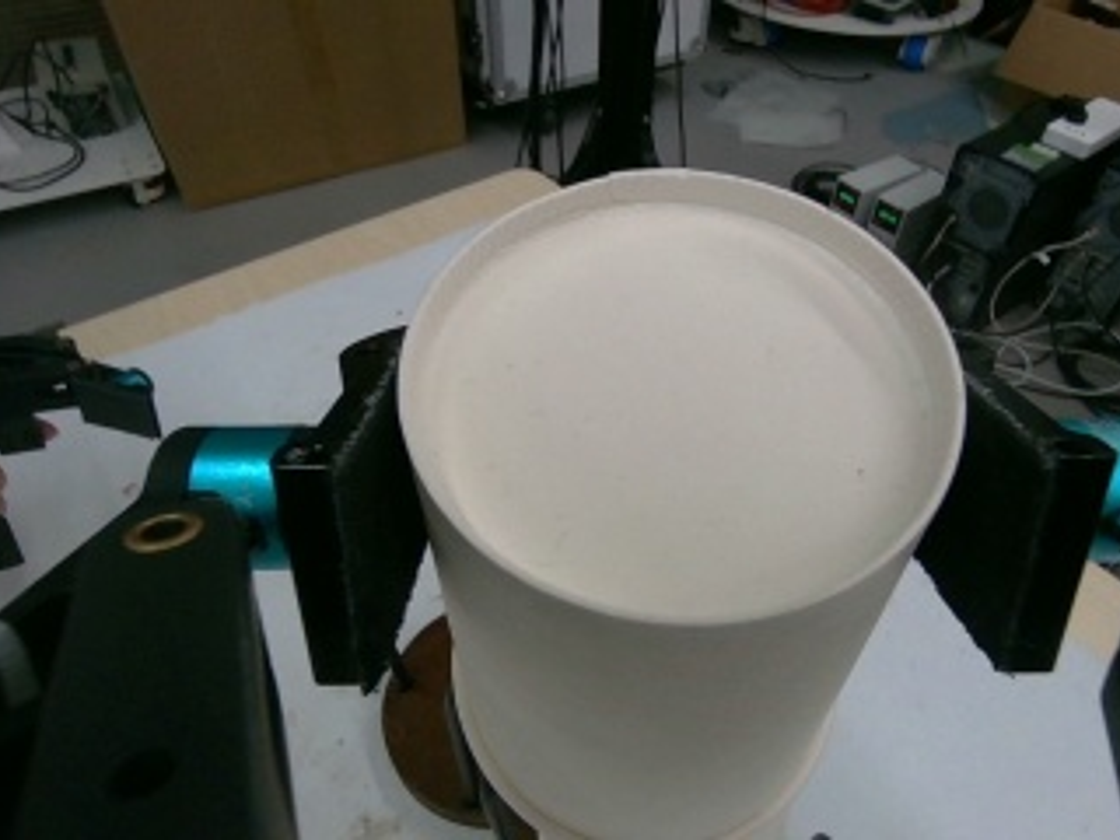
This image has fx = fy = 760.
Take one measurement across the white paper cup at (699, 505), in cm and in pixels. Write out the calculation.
Actual span ≈ 5.0 cm
Edge pixels: (425, 505), (936, 505)
Span in the image = 936 - 425 = 511 px
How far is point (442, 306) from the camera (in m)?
0.089
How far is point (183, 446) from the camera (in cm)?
8.4
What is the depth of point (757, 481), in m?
0.079
